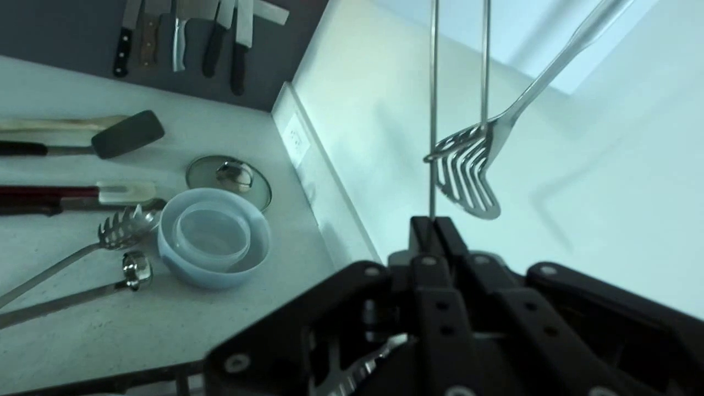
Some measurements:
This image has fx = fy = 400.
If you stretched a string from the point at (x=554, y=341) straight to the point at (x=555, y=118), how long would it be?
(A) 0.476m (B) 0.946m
A

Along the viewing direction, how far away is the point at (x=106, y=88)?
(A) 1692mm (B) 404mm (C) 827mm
C

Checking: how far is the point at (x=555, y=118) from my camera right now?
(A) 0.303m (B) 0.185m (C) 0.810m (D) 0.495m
D

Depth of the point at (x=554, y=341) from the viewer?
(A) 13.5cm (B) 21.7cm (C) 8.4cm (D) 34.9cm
C

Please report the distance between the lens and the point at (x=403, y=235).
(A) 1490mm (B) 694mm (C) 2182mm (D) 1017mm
B

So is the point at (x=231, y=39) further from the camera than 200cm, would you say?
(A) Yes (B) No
B

